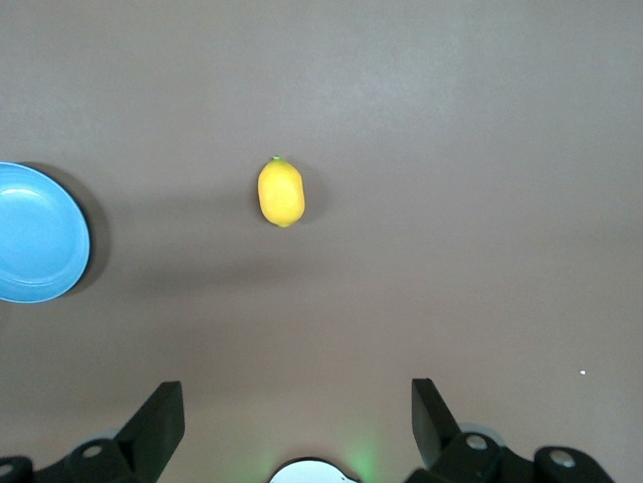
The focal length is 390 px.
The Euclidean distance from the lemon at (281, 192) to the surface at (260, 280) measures 156 mm.
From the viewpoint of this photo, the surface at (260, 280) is 581 mm away.
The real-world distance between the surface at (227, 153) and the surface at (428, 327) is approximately 401 mm.
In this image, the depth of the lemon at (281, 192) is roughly 490 mm.
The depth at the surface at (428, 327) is 614 mm.
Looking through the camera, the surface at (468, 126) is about 534 mm away.
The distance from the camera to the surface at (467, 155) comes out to 545 mm.
